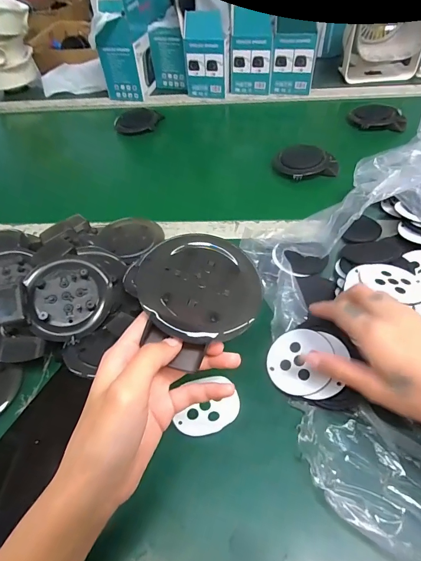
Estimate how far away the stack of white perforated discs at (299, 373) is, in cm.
31.5
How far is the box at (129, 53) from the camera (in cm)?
72.7
